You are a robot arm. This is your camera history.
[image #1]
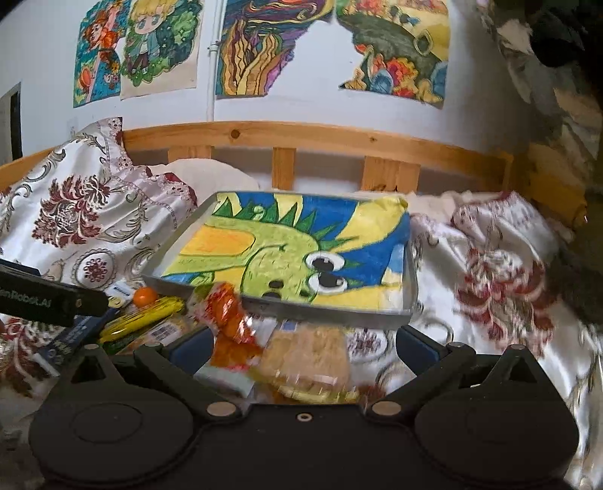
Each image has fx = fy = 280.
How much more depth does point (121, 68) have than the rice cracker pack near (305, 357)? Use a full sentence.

How much farther point (121, 68) is than the rice cracker pack near (305, 357) from the camera: 0.298 m.

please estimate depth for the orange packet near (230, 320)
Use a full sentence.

Along the camera's viewing axis, the orange packet near (230, 320) is 0.275 m out.

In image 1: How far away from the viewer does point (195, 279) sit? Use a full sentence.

From where the picture was taken, point (195, 279) is about 0.379 m away.

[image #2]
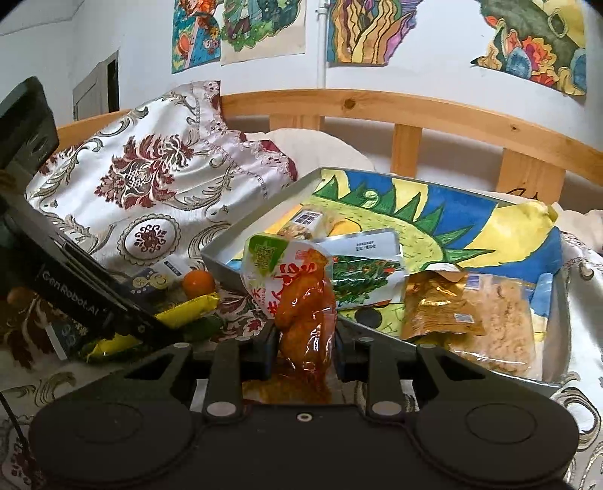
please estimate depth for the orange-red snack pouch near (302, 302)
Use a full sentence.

The estimated depth of the orange-red snack pouch near (302, 302) from the camera is 0.125 m.

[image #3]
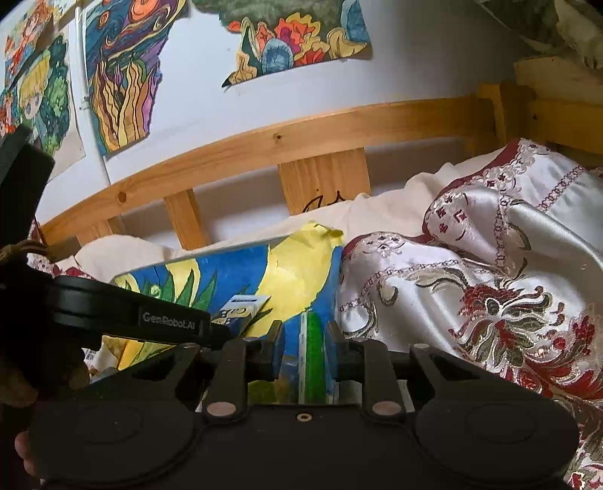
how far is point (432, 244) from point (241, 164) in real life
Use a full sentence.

Measured in 3D, the distance from point (241, 164) to point (432, 244) is 0.267 m.

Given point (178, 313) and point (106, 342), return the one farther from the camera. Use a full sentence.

From the camera's viewpoint, the farther of point (178, 313) and point (106, 342) is point (106, 342).

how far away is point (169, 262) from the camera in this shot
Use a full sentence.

Judging by eye, point (169, 262) is 0.348 m from the camera.

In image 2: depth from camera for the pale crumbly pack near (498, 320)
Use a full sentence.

The distance between the camera and the pale crumbly pack near (498, 320) comes out to 0.180 m.

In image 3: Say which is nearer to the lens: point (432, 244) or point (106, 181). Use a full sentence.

Depth-wise, of point (432, 244) and point (106, 181), the nearer is point (432, 244).

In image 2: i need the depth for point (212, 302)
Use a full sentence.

The image puts point (212, 302) at a depth of 0.194 m.

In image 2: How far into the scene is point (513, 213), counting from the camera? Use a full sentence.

The camera is separated from point (513, 213) by 0.281 m.

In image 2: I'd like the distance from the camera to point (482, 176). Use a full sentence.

The distance between the lens and point (482, 176) is 0.397 m.

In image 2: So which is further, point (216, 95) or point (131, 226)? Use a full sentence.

Comparing point (131, 226) and point (216, 95), the more distant object is point (216, 95).

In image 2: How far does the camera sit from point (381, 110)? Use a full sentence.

Looking through the camera, point (381, 110) is about 0.414 m away.

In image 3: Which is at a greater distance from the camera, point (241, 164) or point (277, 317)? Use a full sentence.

Seen from the camera, of point (241, 164) and point (277, 317) the further one is point (241, 164).

